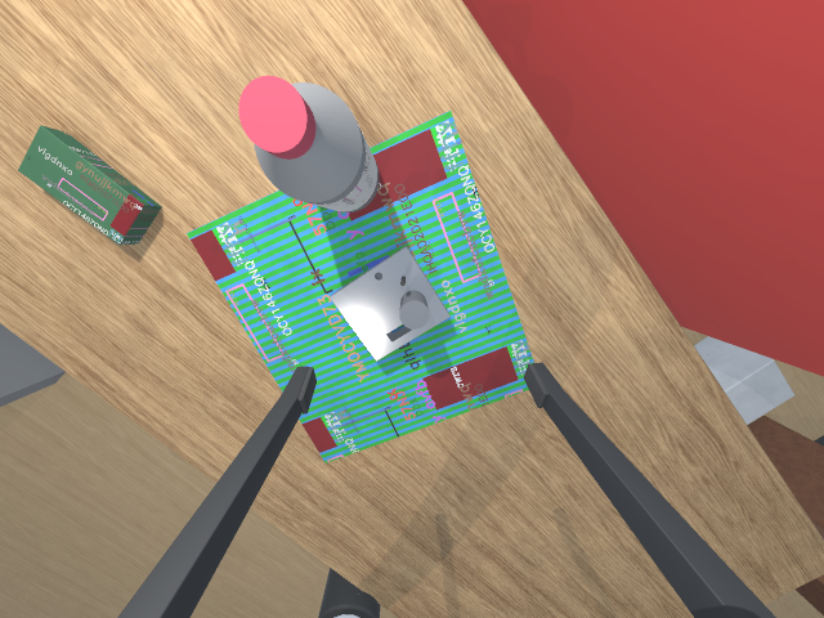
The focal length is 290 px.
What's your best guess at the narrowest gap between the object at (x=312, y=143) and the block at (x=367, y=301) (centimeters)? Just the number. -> 5.3
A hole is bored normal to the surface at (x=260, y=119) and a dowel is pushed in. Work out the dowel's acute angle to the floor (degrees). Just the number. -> 90
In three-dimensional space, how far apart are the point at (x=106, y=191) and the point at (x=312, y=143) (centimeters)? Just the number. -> 25.4
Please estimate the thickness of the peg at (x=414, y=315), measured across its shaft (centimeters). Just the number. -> 2.5
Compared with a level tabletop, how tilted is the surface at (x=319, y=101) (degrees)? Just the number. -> 58
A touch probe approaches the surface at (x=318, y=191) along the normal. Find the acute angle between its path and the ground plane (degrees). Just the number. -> 32
